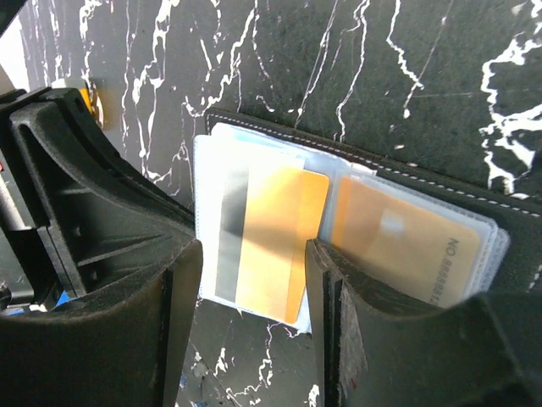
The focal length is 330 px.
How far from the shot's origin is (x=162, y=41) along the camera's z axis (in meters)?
0.209

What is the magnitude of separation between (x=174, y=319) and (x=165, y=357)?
0.012 meters

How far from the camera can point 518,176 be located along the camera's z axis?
0.312ft

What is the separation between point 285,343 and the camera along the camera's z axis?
19.7cm

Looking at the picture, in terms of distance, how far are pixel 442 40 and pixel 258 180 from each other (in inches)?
3.36

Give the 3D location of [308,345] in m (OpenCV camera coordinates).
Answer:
(0.020, 0.076, 0.182)

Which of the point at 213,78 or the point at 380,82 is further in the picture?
the point at 213,78

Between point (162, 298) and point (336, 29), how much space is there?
0.364ft

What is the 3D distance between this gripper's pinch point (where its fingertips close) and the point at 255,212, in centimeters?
1.6

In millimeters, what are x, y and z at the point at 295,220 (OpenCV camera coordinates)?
(11, 6, 149)

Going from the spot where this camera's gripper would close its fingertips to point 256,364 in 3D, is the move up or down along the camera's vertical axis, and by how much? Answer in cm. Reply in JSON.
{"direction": "down", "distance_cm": 9.1}

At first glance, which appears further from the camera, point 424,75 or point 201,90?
point 201,90

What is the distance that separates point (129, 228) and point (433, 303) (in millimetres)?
147

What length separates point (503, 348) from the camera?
0.032 meters

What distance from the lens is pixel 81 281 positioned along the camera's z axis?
0.170 metres

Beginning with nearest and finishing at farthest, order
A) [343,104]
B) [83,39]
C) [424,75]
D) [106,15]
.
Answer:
1. [424,75]
2. [343,104]
3. [106,15]
4. [83,39]

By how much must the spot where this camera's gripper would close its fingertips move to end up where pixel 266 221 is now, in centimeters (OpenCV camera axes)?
(0.6, -1.0, 0.6)

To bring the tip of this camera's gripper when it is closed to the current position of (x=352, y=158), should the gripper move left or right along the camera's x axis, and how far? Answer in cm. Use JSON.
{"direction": "right", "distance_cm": 4.0}

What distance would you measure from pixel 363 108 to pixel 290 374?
16.1 cm

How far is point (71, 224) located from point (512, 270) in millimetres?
184

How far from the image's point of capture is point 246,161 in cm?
14.9

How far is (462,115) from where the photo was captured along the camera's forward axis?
0.332 ft

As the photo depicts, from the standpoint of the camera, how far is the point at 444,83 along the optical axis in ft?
0.337

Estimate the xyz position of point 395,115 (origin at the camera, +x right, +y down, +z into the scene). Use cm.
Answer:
(4.3, -3.2, 11.6)

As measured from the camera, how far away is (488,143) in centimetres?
9.8

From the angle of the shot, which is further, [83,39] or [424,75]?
[83,39]

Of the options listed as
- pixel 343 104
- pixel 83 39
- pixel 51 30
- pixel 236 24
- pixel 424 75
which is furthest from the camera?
pixel 51 30
